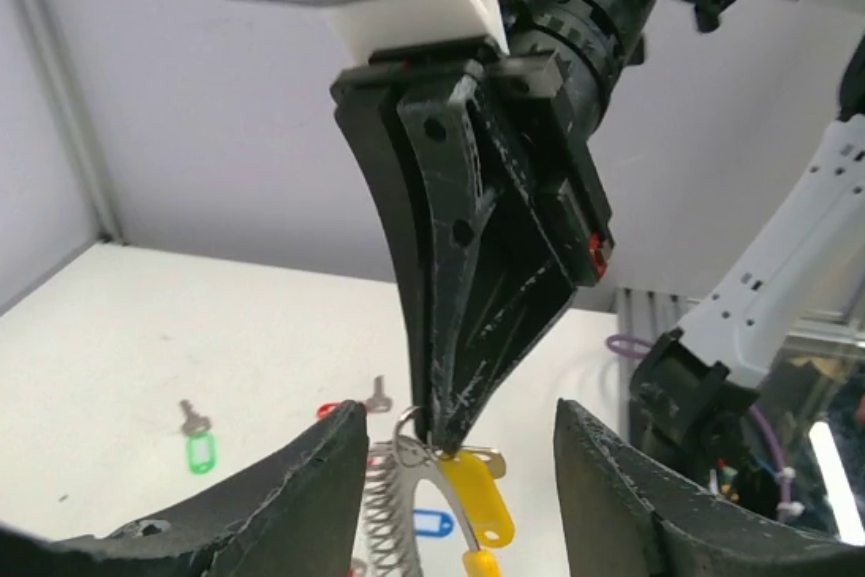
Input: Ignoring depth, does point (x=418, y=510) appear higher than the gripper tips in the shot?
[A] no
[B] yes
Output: A
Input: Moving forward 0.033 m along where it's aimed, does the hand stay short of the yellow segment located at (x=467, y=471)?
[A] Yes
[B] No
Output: B
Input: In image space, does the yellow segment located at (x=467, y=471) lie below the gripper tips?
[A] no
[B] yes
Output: B
